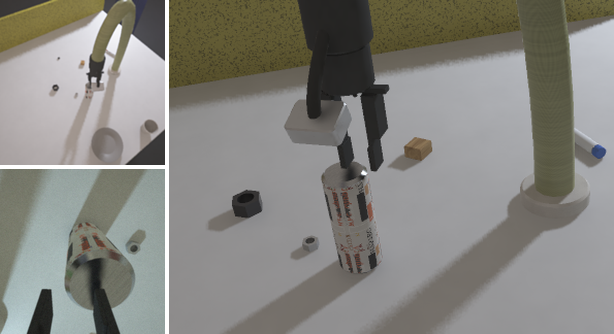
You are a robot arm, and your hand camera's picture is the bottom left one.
how much farther the nut located at x=135, y=249 is than the can located at x=95, y=268 (inches) ... 5.4
viewer distance to the point at x=26, y=215 (inches) ... 8.2
distant one of the point at x=67, y=329, the point at x=107, y=243 ... point at x=67, y=329
range the point at x=86, y=189 to the nut located at x=135, y=249 (inches) ... 4.8
depth to the point at x=149, y=244 (inches) ... 9.4
the point at x=59, y=207 depth (from camera) (inches) ... 8.2
